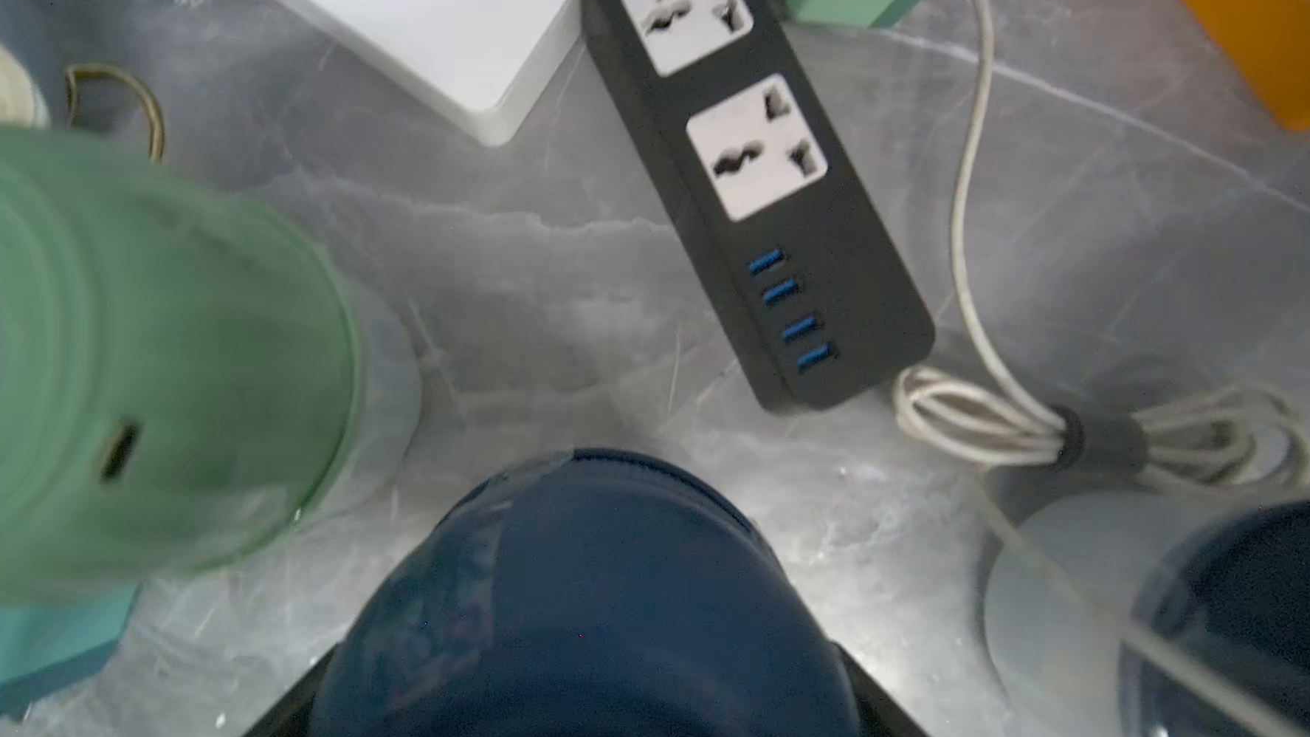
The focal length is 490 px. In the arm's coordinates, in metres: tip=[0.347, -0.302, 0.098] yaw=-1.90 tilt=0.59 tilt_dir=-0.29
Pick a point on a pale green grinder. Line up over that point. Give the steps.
Pale green grinder: pixel (105, 356)
Spot straight below the gripper: (603, 568)
Error right in the picture ≈ -0.075 m
Error up in the picture ≈ 0.054 m
Picture right, in the arm's axes = (cos(yaw), sin(yaw)) = (cos(-1.90), sin(-1.90)) = (-0.323, -0.946)
Picture up, in the arm's axes = (-sin(yaw), cos(yaw)) = (0.946, -0.323)
Move = error right * picture right + error up * picture up = -0.075 * (-0.323, -0.946) + 0.054 * (0.946, -0.323) = (0.075, 0.054) m
Goal = tip + move = (0.347, -0.302) + (0.075, 0.054) = (0.422, -0.248) m
Length of the move = sqrt(0.075^2 + 0.054^2) = 0.092 m
Lined up before moving (within 0.02 m)? 0.092 >= 0.02, so no
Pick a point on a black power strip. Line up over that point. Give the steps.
Black power strip: pixel (755, 171)
Spot straight below the gripper: (603, 568)
Error right in the picture ≈ 0.049 m
Error up in the picture ≈ 0.119 m
Picture right, in the arm's axes = (cos(yaw), sin(yaw)) = (cos(-1.90), sin(-1.90)) = (-0.323, -0.946)
Picture up, in the arm's axes = (-sin(yaw), cos(yaw)) = (0.946, -0.323)
Move = error right * picture right + error up * picture up = 0.049 * (-0.323, -0.946) + 0.119 * (0.946, -0.323) = (0.097, -0.085) m
Goal = tip + move = (0.347, -0.302) + (0.097, -0.085) = (0.444, -0.387) m
Length of the move = sqrt(0.097^2 + (-0.085)^2) = 0.129 m
Lined up before moving (within 0.02 m)? 0.129 >= 0.02, so no
